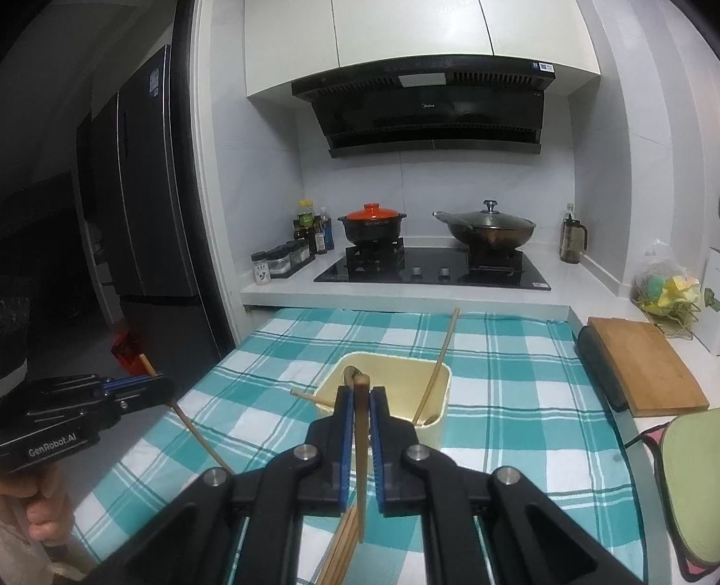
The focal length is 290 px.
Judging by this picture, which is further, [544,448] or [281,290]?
[281,290]

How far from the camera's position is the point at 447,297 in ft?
2.429

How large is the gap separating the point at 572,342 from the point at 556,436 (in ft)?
1.073

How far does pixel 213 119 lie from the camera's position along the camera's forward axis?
742mm

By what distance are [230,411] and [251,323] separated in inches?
21.29

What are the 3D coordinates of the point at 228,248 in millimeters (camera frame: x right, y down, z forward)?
(-426, -148, 879)

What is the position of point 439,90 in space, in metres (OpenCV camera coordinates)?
(0.278, -0.719, 0.830)

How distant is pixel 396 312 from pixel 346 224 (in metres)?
0.398

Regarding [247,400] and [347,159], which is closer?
[247,400]

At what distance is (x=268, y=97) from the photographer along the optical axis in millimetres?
936

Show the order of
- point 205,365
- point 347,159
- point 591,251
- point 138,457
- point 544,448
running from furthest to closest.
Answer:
point 347,159 → point 205,365 → point 591,251 → point 138,457 → point 544,448

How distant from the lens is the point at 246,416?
1.543 ft

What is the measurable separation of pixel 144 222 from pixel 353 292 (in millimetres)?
907

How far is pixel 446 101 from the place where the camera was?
2.812ft

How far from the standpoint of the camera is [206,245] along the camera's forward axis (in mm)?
831

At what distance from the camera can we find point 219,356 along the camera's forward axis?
3.357 ft

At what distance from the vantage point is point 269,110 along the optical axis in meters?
1.012

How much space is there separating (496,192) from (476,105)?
39.1 cm

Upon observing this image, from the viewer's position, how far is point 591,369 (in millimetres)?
465

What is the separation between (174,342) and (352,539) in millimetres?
1209

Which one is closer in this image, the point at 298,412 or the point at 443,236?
the point at 298,412

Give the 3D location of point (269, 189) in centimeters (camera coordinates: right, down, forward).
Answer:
(-35.7, -41.7, 108.2)

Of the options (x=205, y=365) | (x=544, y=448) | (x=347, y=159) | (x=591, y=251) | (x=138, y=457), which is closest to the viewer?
(x=544, y=448)
